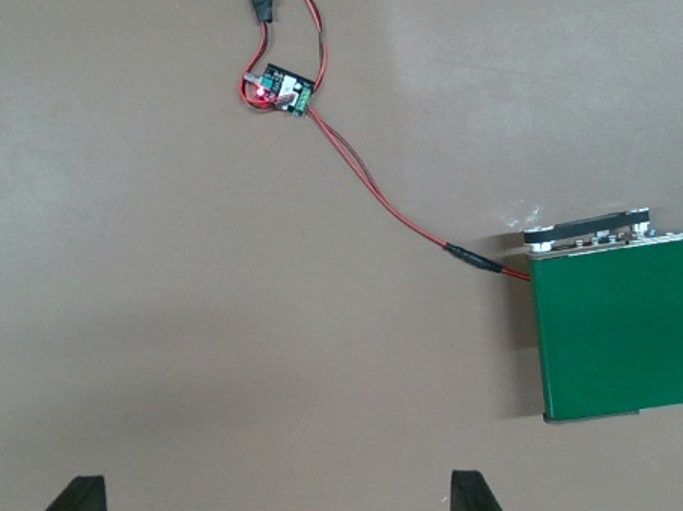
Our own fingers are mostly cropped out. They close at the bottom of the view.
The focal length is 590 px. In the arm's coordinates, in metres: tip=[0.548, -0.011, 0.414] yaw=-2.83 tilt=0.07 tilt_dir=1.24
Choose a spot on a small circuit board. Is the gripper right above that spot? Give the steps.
Small circuit board: at (289, 90)
Spot straight below the gripper: (327, 267)
Gap right in the picture ≈ -0.032 m
Gap up in the picture ≈ 0.170 m
Picture right, in the arm's axes = (cos(yaw), sin(yaw)) = (cos(-2.83), sin(-2.83)) = (-0.952, -0.307)
Picture up, in the arm's axes = (-sin(yaw), cos(yaw)) = (0.307, -0.952)
Move = gap right × picture right + gap up × picture up = -0.032 × (-0.952, -0.307) + 0.170 × (0.307, -0.952) = (0.083, -0.152) m
New position = tip + move = (0.548, -0.011) + (0.083, -0.152) = (0.631, -0.163) m
Distance to move = √(0.083² + (-0.152)²) = 0.173 m
Lined up (within 0.02 m)? 0.173 ≥ 0.02, so no
